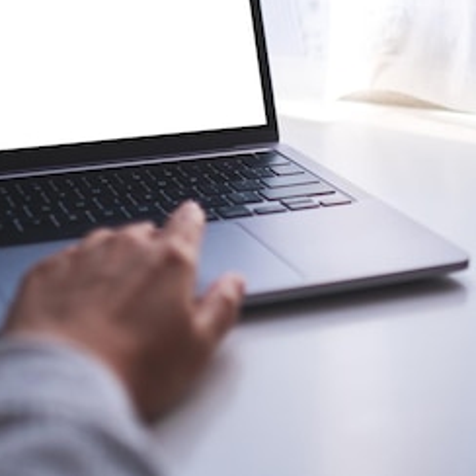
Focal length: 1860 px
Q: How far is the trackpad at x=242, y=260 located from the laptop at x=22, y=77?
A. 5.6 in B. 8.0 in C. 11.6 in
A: B
